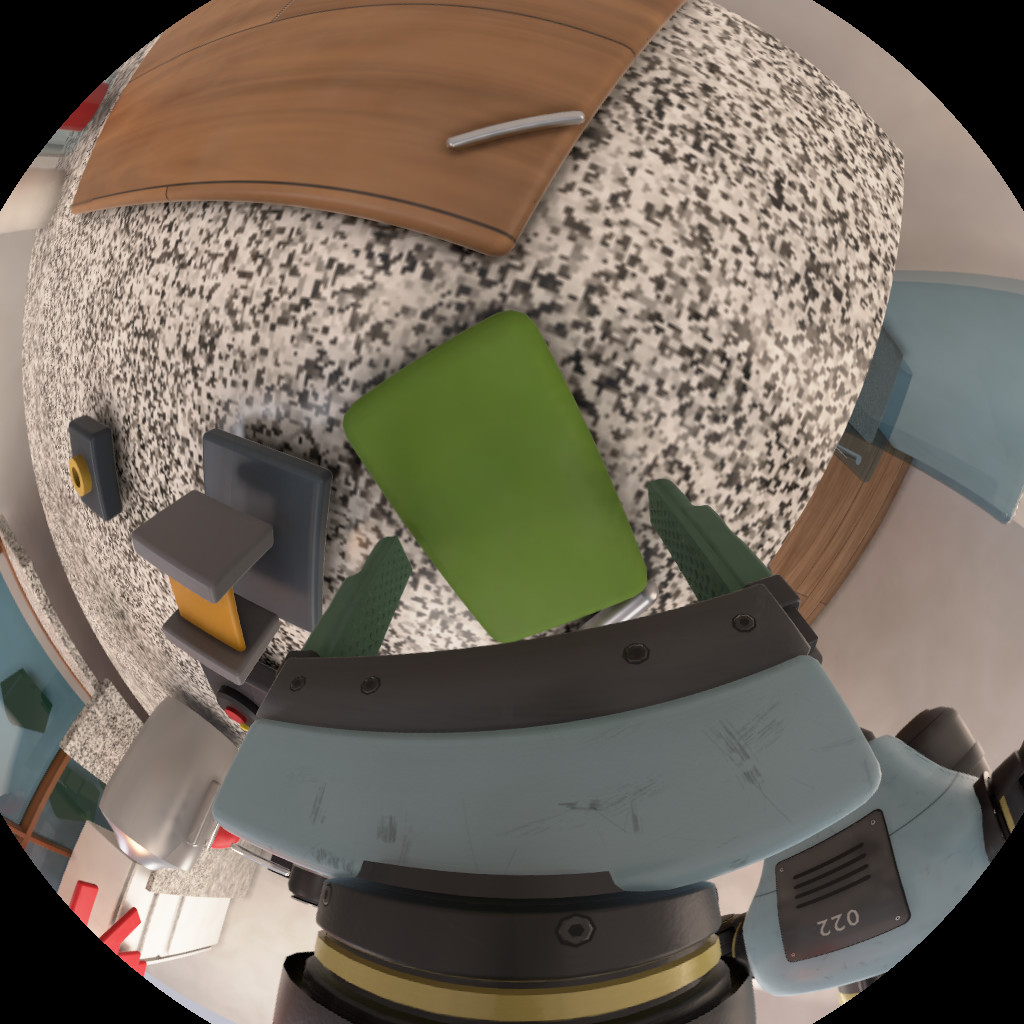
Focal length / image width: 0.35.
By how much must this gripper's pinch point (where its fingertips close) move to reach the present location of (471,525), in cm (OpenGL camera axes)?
(-2.3, 0.1, -1.1)

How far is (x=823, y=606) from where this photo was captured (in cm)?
138.3

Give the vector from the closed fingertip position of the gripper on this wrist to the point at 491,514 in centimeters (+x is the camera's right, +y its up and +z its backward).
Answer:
(-1.4, 0.6, -0.8)

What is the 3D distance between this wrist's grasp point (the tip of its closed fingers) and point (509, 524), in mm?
11

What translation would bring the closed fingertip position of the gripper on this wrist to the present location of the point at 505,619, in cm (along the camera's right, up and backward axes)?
(-0.8, -5.1, -3.6)

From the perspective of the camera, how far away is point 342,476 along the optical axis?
183mm

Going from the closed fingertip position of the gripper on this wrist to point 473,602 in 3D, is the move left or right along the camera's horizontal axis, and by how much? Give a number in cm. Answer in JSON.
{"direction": "left", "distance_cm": 2.5}

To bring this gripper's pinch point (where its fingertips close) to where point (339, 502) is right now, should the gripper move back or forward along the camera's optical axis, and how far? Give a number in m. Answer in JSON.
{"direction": "forward", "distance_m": 0.037}

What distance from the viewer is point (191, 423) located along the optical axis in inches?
6.60

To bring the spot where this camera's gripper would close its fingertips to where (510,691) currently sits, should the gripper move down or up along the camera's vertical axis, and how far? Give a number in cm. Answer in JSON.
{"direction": "down", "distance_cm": 2.3}

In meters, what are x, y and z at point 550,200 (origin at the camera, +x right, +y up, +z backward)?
(0.017, 0.140, -0.118)

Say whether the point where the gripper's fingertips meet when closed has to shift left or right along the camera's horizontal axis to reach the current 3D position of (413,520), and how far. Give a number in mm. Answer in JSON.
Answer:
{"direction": "left", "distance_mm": 51}

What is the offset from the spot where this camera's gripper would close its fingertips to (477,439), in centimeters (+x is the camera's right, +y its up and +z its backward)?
(-1.9, 3.7, 0.7)

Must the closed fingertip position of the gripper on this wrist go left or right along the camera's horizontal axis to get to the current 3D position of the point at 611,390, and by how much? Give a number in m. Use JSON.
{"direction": "right", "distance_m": 0.042}

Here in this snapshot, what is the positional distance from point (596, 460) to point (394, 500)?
0.307 feet

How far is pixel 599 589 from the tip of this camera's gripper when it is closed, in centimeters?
5.8

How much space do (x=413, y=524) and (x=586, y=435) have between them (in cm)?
8.9

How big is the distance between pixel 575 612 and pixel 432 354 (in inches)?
5.71

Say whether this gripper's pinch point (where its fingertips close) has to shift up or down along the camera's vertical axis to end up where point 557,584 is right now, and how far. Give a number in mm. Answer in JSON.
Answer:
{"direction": "down", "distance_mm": 29}

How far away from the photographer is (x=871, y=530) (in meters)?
1.168
